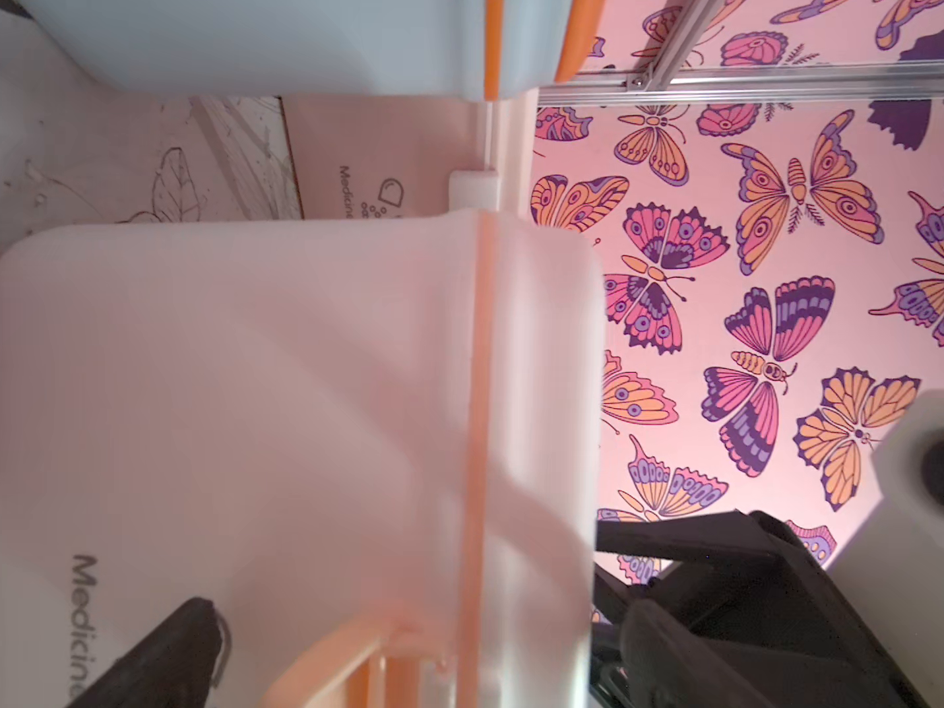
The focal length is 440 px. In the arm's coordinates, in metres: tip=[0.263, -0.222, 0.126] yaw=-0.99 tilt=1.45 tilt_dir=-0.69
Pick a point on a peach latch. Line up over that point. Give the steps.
Peach latch: pixel (334, 679)
Spot straight below the gripper: (153, 601)
Gap right in the image ≈ -0.021 m, ignoring height (the point only appears right of the landing spot because of the viewpoint)
Gap up in the image ≈ 0.006 m, ignoring height (the point only appears below the landing spot because of the viewpoint)
Image right, in the arm's axes = (cos(yaw), sin(yaw)) = (cos(-0.99), sin(-0.99)) = (0.549, -0.836)
Image up, in the arm's axes = (-sin(yaw), cos(yaw)) = (0.836, 0.549)
Move = gap right × image right + gap up × image up = -0.021 × (0.549, -0.836) + 0.006 × (0.836, 0.549) = (-0.007, 0.021) m
Target = tip + move = (0.263, -0.222) + (-0.007, 0.021) = (0.256, -0.201) m
Distance to move = √((-0.007)² + 0.021²) = 0.022 m
Lined up before the move (within 0.02 m)? 0.022 ≥ 0.02, so no
